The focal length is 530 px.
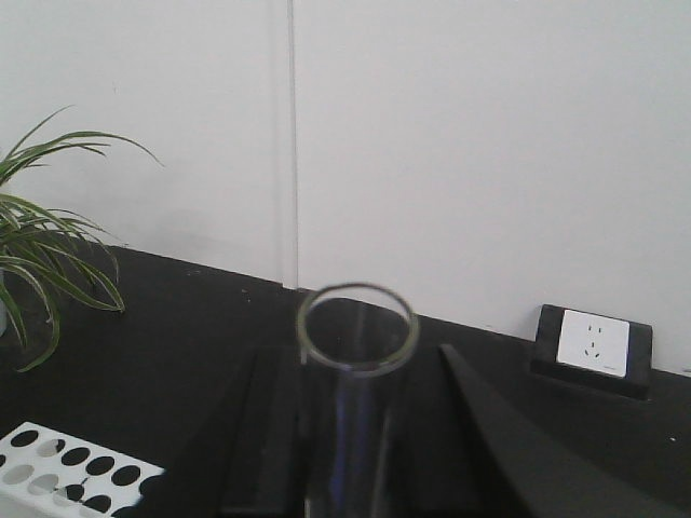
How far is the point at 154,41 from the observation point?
0.930 m

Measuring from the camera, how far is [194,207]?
1021 mm

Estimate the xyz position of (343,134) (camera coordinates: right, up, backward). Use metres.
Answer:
(-0.002, 0.172, -0.848)

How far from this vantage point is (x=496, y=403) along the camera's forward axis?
9.0 centimetres

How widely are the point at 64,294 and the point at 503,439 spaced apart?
1004 millimetres

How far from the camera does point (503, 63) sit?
0.720 metres

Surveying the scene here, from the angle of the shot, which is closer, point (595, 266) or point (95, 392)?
point (95, 392)

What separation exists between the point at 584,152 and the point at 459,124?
0.561 ft

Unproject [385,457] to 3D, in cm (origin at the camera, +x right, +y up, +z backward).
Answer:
(0.7, -3.7, -9.1)

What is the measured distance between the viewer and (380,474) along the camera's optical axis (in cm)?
9.3

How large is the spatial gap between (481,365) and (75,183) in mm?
895

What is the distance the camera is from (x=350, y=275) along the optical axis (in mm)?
933

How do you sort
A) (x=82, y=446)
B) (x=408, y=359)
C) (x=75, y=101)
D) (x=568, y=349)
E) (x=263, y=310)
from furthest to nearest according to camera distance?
(x=75, y=101)
(x=263, y=310)
(x=568, y=349)
(x=82, y=446)
(x=408, y=359)

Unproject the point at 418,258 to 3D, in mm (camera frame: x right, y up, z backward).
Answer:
(120, -27, -871)

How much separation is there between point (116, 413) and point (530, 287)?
598 millimetres

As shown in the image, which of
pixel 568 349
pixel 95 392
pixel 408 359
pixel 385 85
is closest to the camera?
pixel 408 359

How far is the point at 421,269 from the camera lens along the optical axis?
87.5cm

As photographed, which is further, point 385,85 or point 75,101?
point 75,101

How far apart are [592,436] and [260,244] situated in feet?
2.009

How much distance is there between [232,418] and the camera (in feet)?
0.293

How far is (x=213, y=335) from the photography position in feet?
2.714

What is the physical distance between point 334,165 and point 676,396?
1.924 feet

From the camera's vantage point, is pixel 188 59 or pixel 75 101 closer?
pixel 188 59
